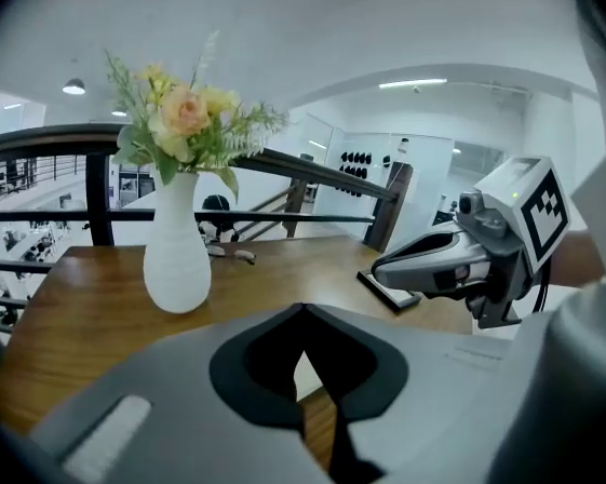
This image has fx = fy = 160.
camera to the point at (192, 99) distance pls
87 millimeters.
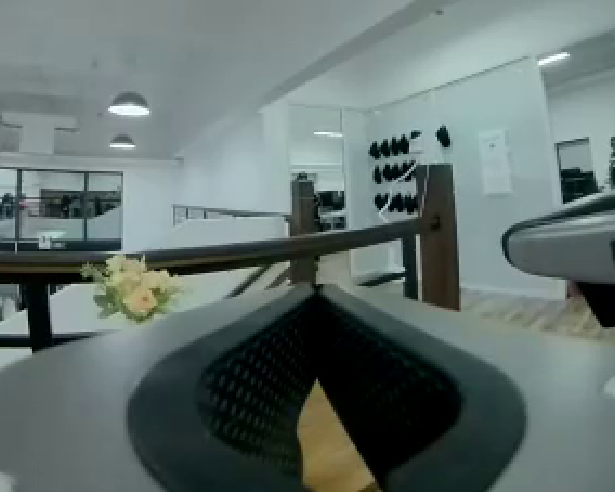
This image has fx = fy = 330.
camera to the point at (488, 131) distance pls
3066 millimeters.
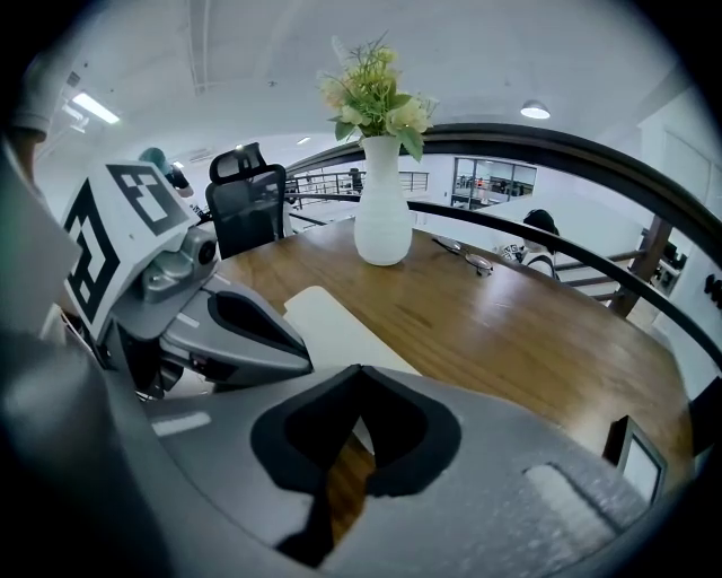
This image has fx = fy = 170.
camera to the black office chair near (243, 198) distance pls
755 millimeters.
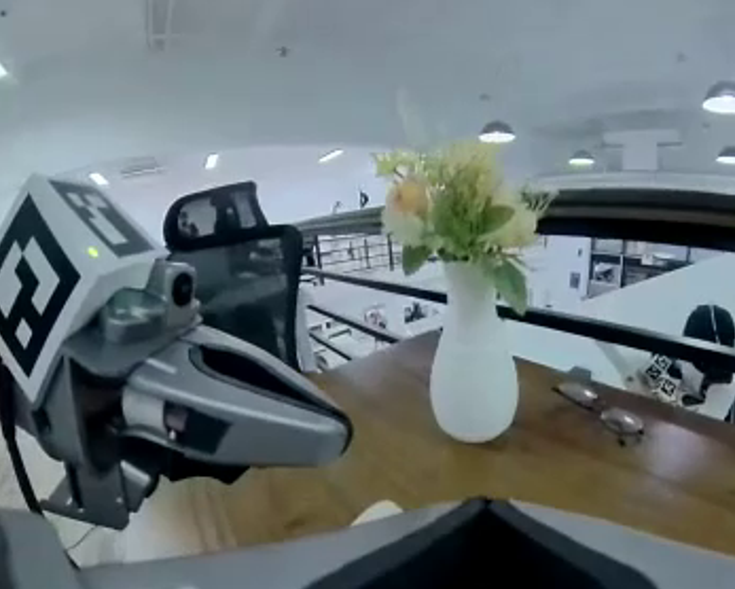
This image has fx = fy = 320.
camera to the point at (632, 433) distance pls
246 millimeters.
